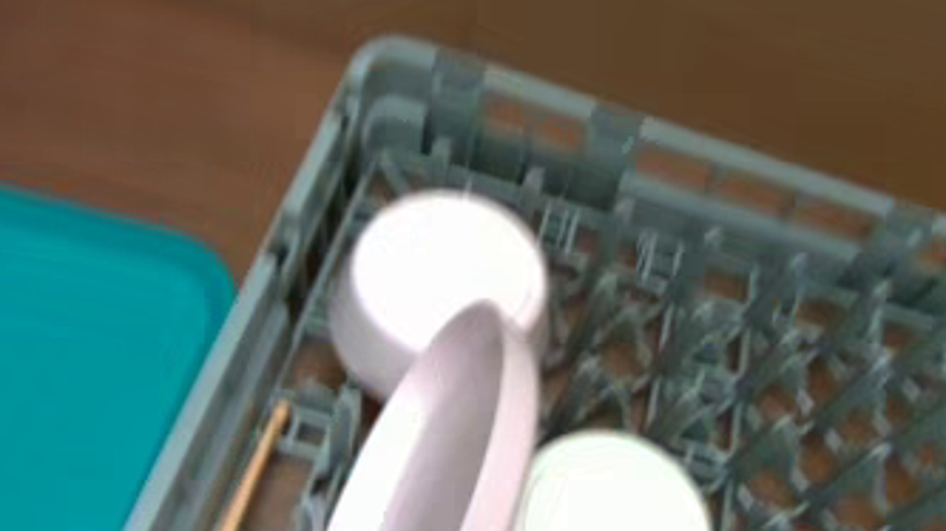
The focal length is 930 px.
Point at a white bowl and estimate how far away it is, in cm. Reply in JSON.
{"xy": [447, 254], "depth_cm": 46.4}
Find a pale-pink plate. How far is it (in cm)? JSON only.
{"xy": [421, 523], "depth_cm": 38.3}
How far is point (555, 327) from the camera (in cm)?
54.8
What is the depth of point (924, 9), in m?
0.549
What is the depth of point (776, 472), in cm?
53.7
